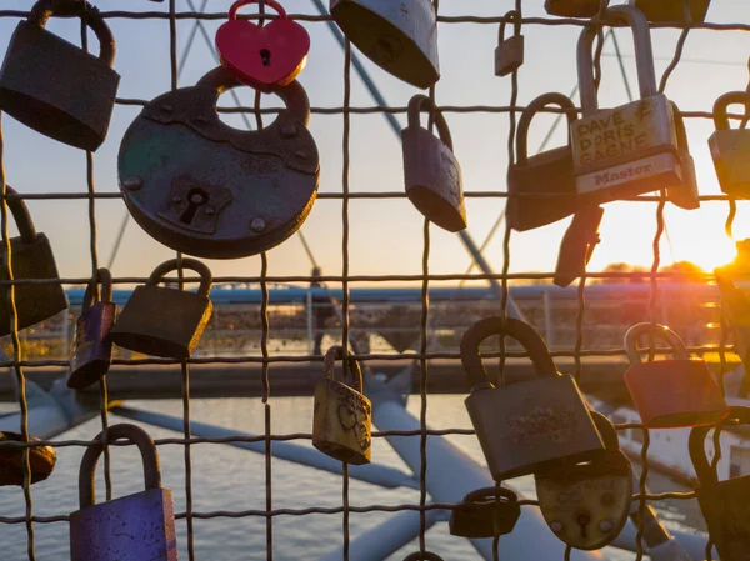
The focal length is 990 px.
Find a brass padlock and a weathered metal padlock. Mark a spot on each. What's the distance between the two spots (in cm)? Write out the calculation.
Brass padlock: at (526, 407), depth ≈ 40.7 cm
Weathered metal padlock: at (624, 129), depth ≈ 41.3 cm
Difference in the image plane ≈ 12.3 cm
Depth difference = 41.3 - 40.7 = 0.6 cm
Straight-line distance = √(difference in the image plane² + depth difference²) = √(12.3² + 0.6²) = 12.3 cm
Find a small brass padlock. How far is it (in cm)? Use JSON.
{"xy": [341, 414], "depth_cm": 40.9}
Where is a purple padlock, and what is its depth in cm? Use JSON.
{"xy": [93, 334], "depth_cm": 40.5}
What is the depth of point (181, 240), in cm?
39.0
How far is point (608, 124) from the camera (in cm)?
42.0
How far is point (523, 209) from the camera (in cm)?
45.2
